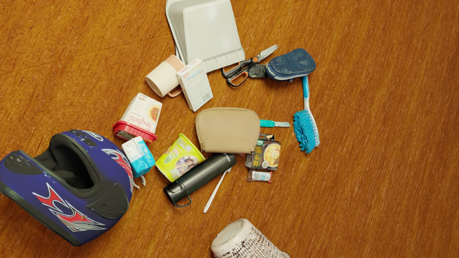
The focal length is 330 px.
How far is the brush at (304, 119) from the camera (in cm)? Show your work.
Edges: (302, 76), (316, 146)
Actual span across the view ≈ 27.1 cm
Span in pixels = sqrt((316 - 302)^2 + (146 - 76)^2) = 71 px
Distance = focal length * actual span / span in pixels = 330 * 27.1 / 71 = 126.0 cm
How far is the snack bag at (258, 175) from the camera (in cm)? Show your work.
Edges: (247, 175), (271, 177)
Actual span across the view ≈ 8.3 cm
Span in pixels = sqrt((271 - 247)^2 + (177 - 175)^2) = 24 px
Distance = focal length * actual span / span in pixels = 330 * 8.3 / 24 = 114.1 cm
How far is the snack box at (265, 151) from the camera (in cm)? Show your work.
Edges: (262, 133), (262, 169)
Actual span across the view ≈ 12.8 cm
Span in pixels = 169 - 133 = 36 px
Distance = focal length * actual span / span in pixels = 330 * 12.8 / 36 = 117.3 cm
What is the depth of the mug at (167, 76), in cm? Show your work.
Edges: (154, 92), (185, 65)
Actual span across the view ≈ 12.4 cm
Span in pixels = sqrt((185 - 154)^2 + (92 - 65)^2) = 41 px
Distance = focal length * actual span / span in pixels = 330 * 12.4 / 41 = 99.8 cm
